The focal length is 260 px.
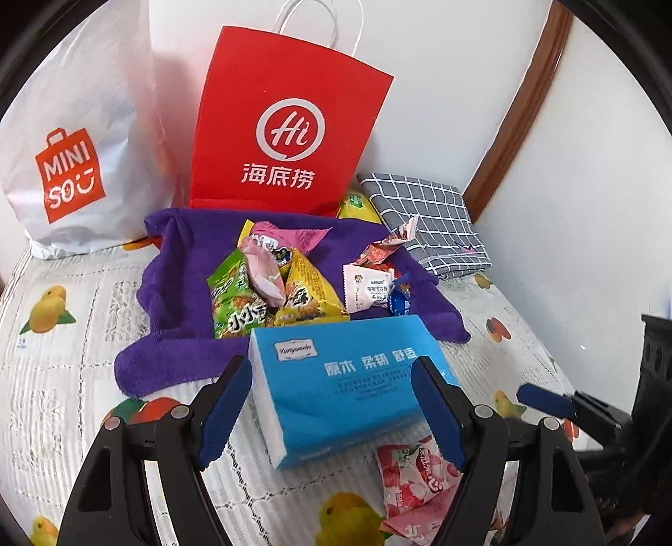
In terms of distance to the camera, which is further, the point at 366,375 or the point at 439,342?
the point at 439,342

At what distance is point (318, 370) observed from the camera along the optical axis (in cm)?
15.7

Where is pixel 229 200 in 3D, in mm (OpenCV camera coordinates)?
(-133, -118, 306)

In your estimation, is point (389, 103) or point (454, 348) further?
point (389, 103)

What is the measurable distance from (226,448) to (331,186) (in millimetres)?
337

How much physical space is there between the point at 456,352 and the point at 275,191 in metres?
0.319

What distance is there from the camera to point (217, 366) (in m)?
0.178

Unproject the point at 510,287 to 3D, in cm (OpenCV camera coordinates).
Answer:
(49.9, -1.1, 59.5)

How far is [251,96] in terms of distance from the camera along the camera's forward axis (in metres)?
0.214

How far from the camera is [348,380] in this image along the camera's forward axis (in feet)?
0.518

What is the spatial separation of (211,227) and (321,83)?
22.5 cm

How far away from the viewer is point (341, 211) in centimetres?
41.3

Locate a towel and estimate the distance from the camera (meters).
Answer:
[177, 294], 0.214 meters

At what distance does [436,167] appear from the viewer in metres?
0.536

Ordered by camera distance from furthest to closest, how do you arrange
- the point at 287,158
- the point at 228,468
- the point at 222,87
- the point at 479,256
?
1. the point at 479,256
2. the point at 287,158
3. the point at 222,87
4. the point at 228,468

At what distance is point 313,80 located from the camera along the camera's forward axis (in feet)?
0.733

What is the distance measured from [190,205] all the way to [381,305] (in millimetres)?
272

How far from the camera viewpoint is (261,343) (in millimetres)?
160

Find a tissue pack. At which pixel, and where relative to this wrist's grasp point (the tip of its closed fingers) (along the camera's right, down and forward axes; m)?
(349, 378), offset (0.012, 0.021, 0.029)
